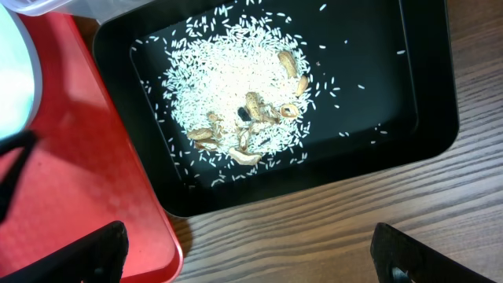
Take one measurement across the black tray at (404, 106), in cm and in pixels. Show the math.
Physical span ≈ 27.2 cm
Edge pixels: (123, 120), (449, 45)
Apparent span = sqrt((449 - 123)^2 + (120 - 45)^2) = 335 px
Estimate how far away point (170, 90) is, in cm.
25.3
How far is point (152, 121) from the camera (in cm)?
26.1
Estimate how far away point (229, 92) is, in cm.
24.4
